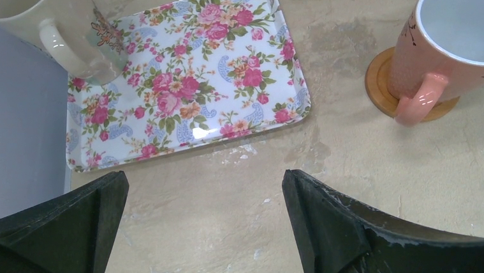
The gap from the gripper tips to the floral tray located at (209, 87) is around 8.0 inches.
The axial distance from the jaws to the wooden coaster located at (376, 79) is 6.2 inches.
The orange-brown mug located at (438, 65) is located 7.5 inches from the end effector's fingertips.
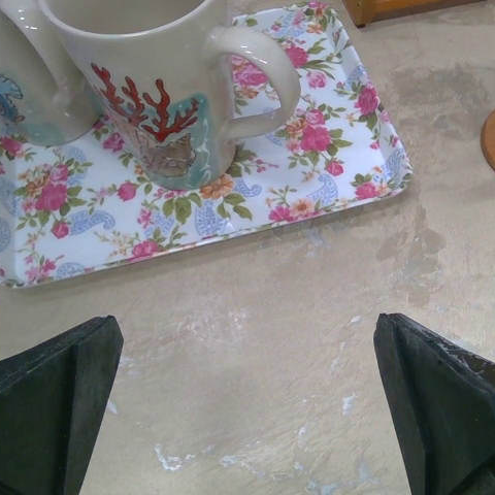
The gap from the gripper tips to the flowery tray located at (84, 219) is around 8.6 inches.
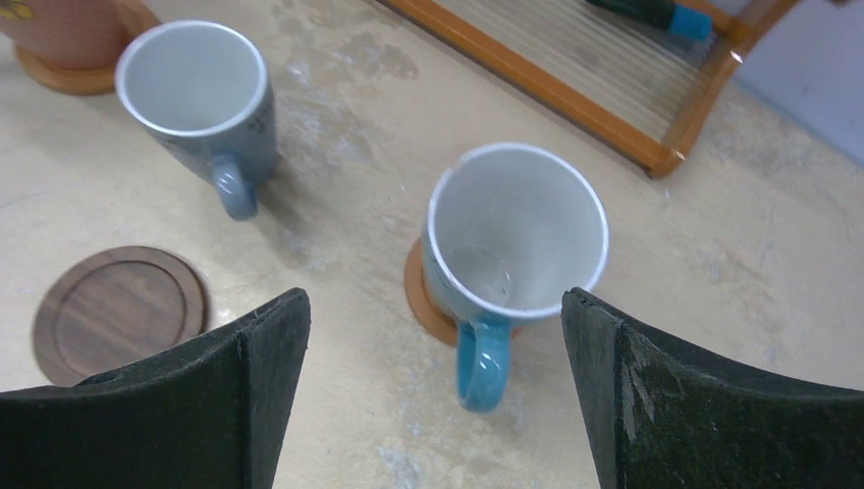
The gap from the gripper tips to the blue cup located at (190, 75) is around 8.0 inches.
